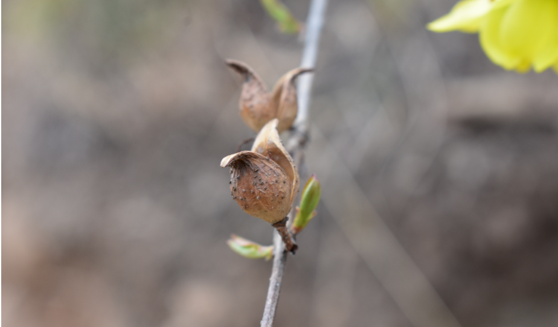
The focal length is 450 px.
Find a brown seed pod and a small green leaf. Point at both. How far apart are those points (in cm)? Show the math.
Brown seed pod: at (264, 177), depth ~ 5.2 cm
Small green leaf: at (307, 204), depth ~ 6.1 cm
Difference in the image plane ~ 0.7 cm
Depth difference = 6.1 - 5.2 = 0.9 cm
Distance = sqrt(difference in the image plane**2 + depth difference**2) = sqrt(0.7**2 + 0.9**2) = 1.1 cm
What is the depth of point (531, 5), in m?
0.071
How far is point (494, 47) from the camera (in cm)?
8.0
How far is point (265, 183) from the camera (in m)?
0.052
